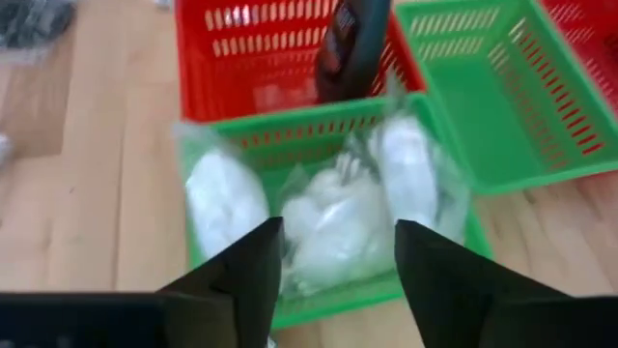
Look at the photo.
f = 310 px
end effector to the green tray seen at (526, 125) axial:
15.6 cm
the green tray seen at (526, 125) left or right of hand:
right
